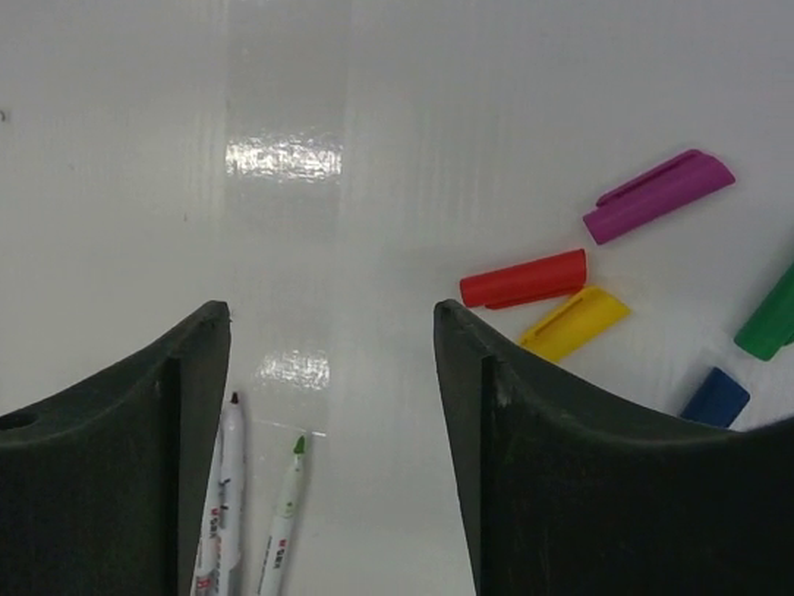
Question: If this image loads line by line from the top down, which of the red cap at pixel [551, 277] or the blue cap at pixel [721, 399] appears on screen first?
Answer: The red cap

Question: Suppose the robot is aiming for the magenta cap at pixel [695, 174] but is positioned above the red cap at pixel [551, 277] by mistake. To fix this, should it move left or right?
Answer: Right

Question: Suppose the image is cut in two down the middle and only the left piece is saved. Is the magenta cap at pixel [695, 174] in the saved piece?
Answer: No

Question: Would pushing the red cap at pixel [551, 277] toward the blue cap at pixel [721, 399] send it rightward in this image?
Answer: Yes

